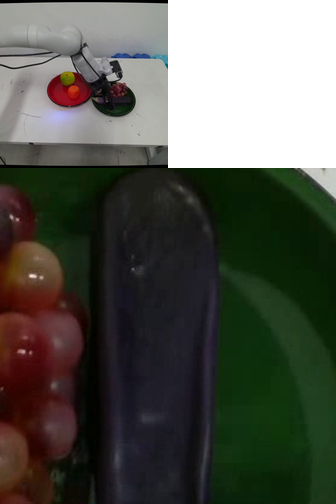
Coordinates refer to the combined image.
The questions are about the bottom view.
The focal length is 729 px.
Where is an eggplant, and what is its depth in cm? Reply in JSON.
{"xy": [154, 392], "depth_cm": 20.7}
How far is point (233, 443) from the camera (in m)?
0.240
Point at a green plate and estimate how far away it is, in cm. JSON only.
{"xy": [317, 417], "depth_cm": 24.1}
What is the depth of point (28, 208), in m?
0.218
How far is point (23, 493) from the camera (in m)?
0.196
